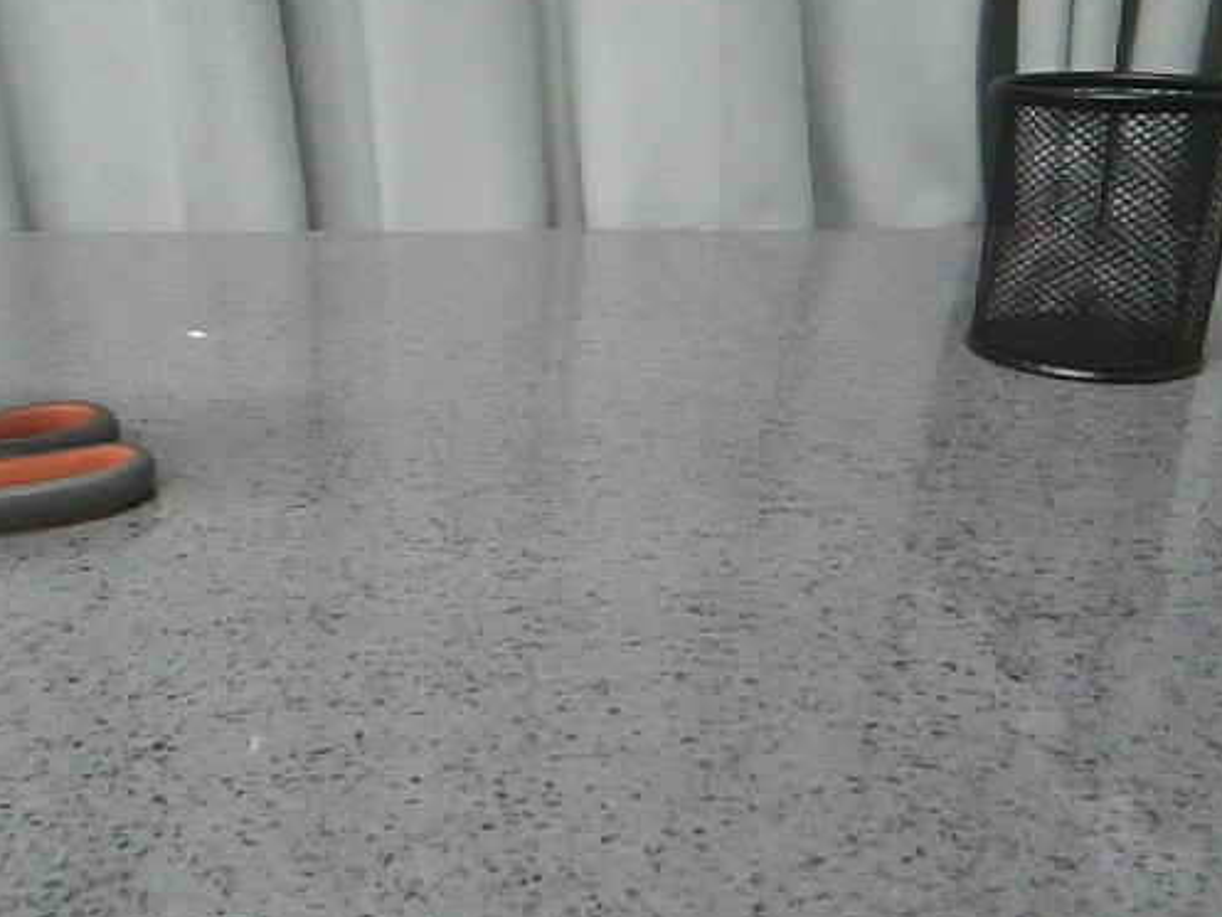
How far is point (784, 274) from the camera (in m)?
0.676
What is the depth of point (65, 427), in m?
0.377
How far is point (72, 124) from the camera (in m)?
0.695
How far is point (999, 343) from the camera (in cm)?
44.9
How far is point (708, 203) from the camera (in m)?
0.667
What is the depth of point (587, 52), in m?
0.659
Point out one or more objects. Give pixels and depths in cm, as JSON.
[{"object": "black mesh pen bucket", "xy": [1112, 269], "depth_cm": 41.0}, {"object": "grey curtain backdrop", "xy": [176, 77], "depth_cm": 63.9}]
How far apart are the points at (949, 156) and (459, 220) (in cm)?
28.3
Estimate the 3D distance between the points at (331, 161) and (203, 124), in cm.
8.3
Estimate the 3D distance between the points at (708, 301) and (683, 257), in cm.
2.8
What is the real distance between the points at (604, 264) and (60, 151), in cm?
32.2
